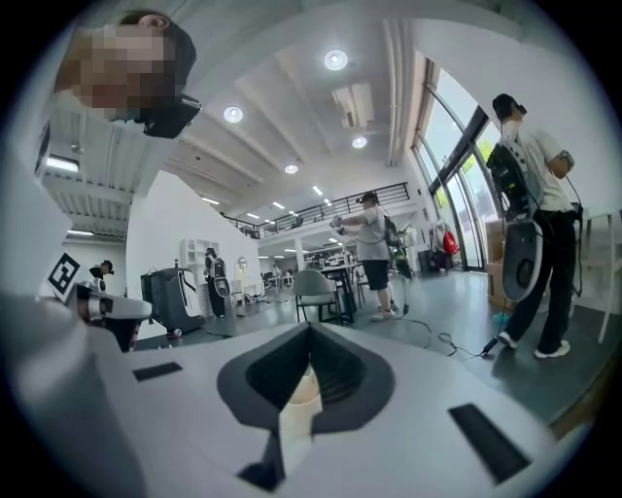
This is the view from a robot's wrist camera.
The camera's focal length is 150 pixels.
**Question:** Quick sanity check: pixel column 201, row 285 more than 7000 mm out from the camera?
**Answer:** No

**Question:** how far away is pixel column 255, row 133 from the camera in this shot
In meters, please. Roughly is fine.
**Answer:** Roughly 4.90 m.

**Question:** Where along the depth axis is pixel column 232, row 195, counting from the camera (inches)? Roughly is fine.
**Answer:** Roughly 333 in from the viewpoint.

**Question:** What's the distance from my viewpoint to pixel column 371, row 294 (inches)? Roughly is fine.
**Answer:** Maybe 125 in.

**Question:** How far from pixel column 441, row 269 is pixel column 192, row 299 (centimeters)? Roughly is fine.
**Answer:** I get 662 cm.

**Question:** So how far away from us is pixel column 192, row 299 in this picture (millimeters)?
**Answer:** That's 2054 mm.

